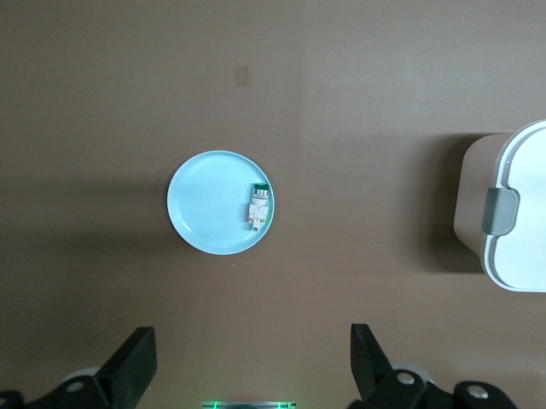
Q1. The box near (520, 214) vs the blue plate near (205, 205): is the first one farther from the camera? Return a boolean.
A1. false

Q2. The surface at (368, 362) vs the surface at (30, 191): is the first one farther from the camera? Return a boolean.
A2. false

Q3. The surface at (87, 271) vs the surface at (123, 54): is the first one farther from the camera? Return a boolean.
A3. true

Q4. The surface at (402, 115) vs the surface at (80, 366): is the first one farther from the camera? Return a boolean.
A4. false

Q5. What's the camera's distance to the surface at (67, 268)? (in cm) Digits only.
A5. 61.5

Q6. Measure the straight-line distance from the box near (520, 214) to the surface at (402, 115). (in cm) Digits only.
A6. 23.2

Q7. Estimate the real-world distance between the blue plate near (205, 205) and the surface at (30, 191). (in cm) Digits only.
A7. 31.1

